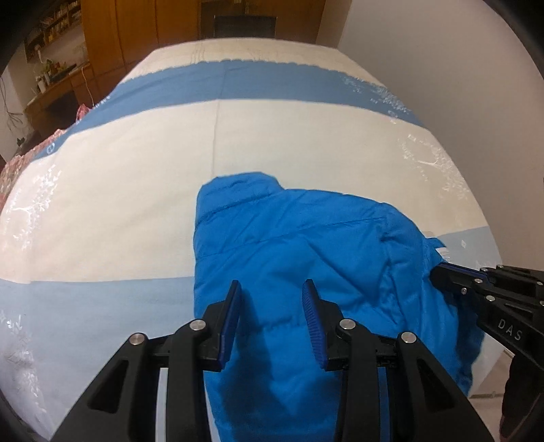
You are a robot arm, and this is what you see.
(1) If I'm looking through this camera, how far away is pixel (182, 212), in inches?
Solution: 9.2 inches
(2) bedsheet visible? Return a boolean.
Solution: True
